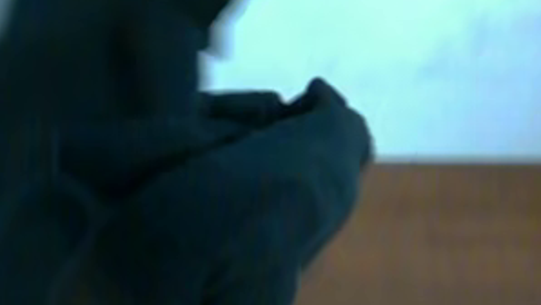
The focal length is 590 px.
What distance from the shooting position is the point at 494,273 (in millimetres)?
599

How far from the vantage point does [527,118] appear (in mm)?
642

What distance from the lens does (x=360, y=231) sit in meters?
0.633

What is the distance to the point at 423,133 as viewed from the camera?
66.5 centimetres

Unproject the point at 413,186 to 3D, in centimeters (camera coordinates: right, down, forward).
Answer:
(15.0, 3.6, 66.8)

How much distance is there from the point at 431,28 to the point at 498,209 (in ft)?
0.692

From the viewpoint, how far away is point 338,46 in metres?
0.574

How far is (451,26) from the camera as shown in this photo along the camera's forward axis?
554 millimetres

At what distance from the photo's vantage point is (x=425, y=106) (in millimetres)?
633

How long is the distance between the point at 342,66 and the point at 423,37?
0.078 metres

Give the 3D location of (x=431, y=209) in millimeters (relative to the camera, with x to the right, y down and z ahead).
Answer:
(164, 60, 648)

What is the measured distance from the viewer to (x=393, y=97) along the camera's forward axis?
62.4 centimetres

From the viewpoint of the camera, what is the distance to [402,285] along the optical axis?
0.593 m

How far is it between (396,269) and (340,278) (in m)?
0.055

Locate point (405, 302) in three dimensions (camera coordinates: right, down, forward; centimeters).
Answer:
(12.5, 14.1, 58.2)
